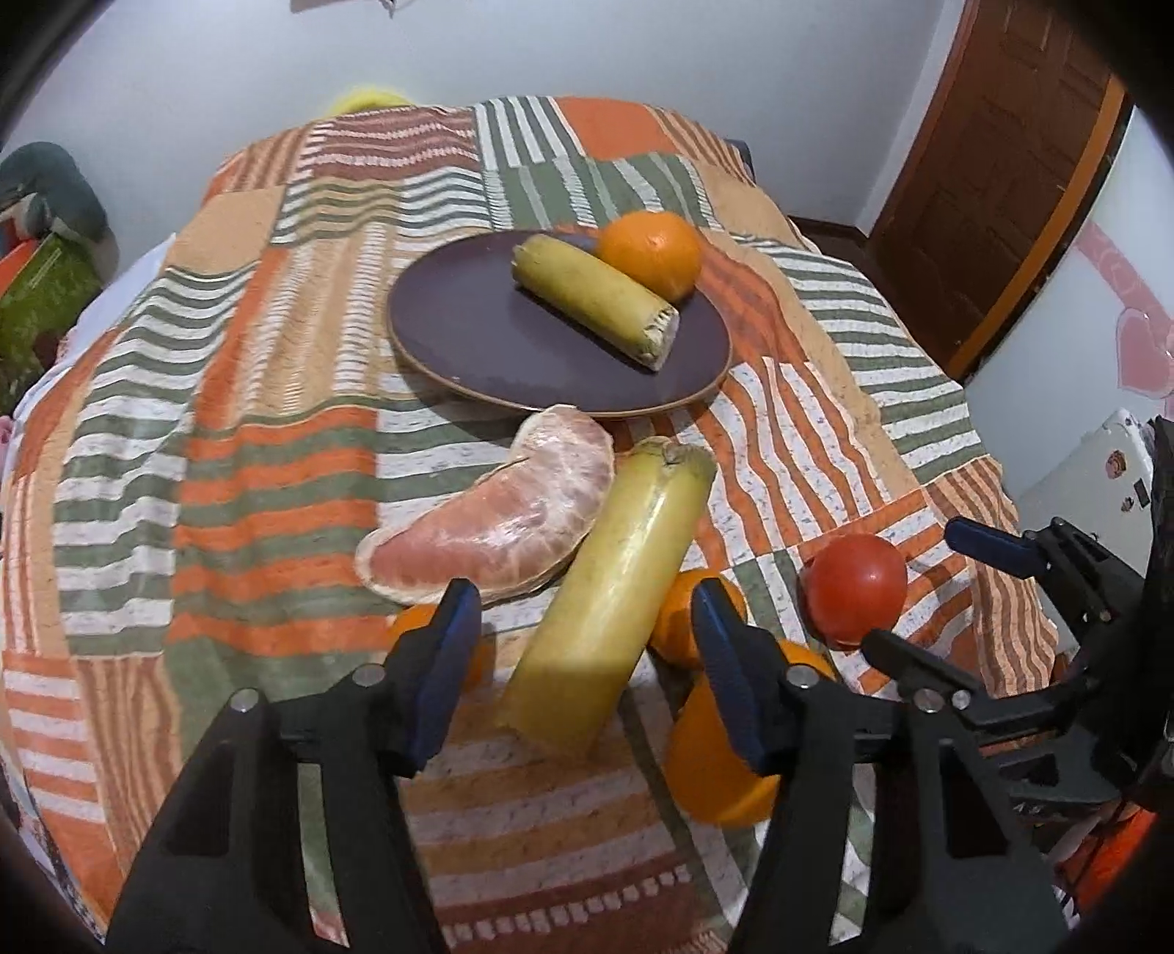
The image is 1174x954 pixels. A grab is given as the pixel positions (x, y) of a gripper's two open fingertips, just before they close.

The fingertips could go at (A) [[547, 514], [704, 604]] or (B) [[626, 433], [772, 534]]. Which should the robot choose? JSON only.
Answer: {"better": "A", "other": "slips"}

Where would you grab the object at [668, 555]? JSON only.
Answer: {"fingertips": [[538, 569], [674, 638]]}

